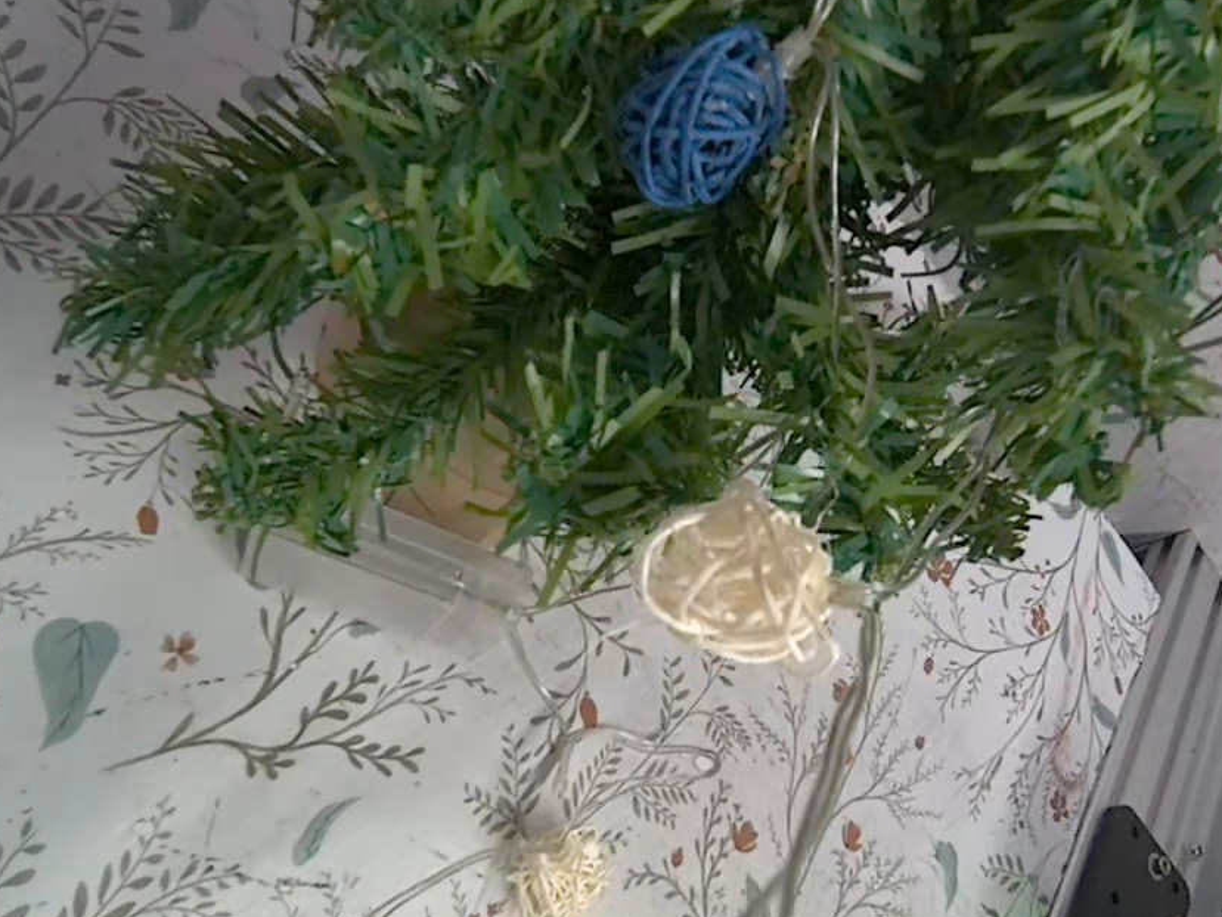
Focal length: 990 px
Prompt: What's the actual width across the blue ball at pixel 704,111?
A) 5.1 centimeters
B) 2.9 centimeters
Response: B

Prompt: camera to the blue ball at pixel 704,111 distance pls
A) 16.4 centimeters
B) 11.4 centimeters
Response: A

